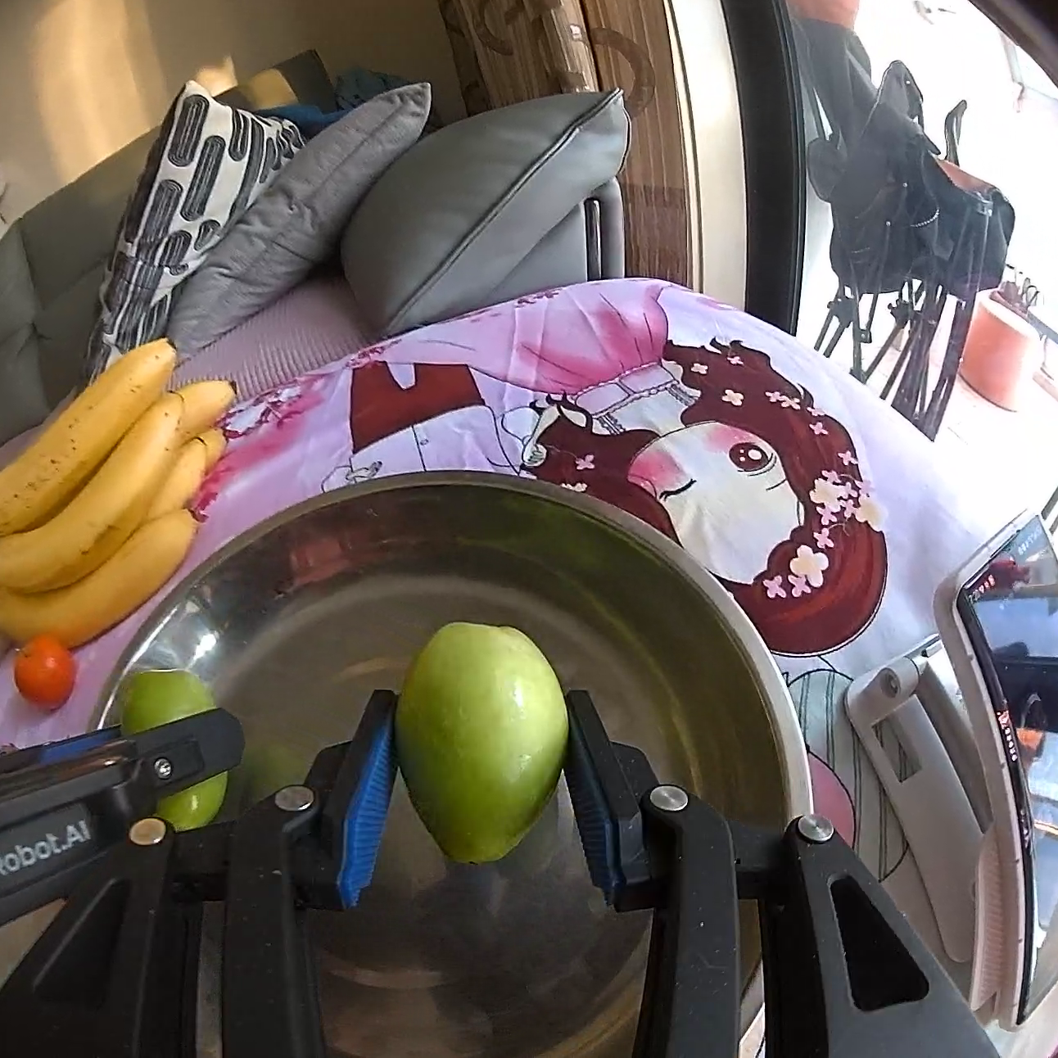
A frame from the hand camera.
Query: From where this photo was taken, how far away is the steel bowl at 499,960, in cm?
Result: 11.0 centimeters
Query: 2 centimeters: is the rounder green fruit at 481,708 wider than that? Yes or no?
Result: yes
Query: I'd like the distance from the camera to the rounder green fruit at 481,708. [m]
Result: 0.097 meters
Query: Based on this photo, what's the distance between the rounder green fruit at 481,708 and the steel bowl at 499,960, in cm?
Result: 8.3 centimeters
